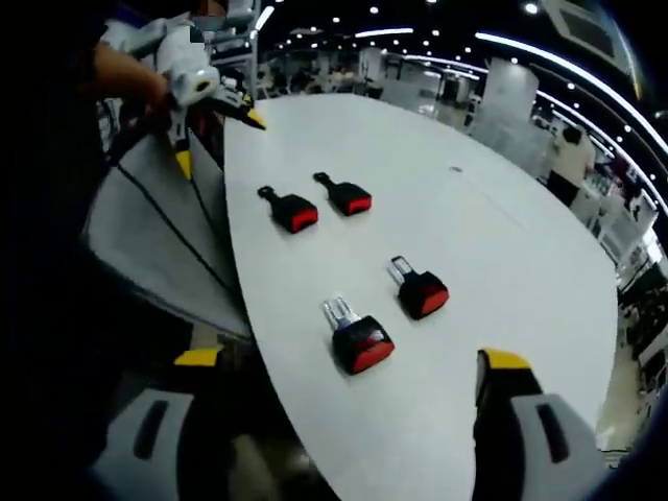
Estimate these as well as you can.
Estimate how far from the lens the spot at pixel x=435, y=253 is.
0.316 meters.
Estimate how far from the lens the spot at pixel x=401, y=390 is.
0.183 meters.
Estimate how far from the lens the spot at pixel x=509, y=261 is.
0.316 meters.
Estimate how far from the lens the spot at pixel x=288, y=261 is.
0.286 meters.
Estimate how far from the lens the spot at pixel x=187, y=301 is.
0.161 meters.
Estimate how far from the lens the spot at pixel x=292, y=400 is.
0.172 meters.
